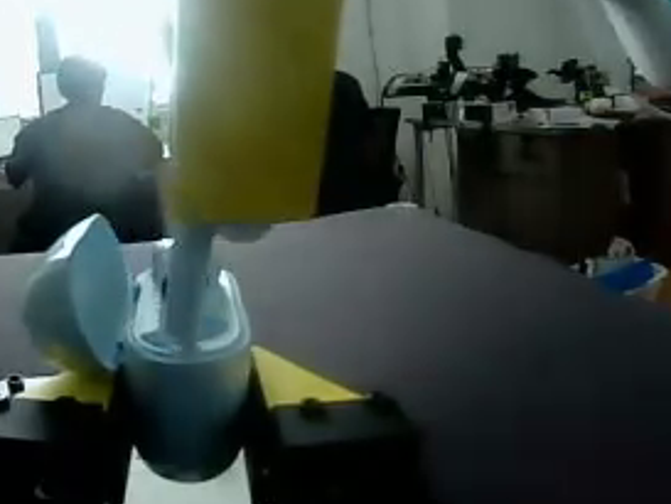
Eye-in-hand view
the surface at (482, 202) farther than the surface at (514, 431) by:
191 cm
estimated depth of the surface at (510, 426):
27 cm
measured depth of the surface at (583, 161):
165 cm
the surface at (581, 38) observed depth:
295 cm
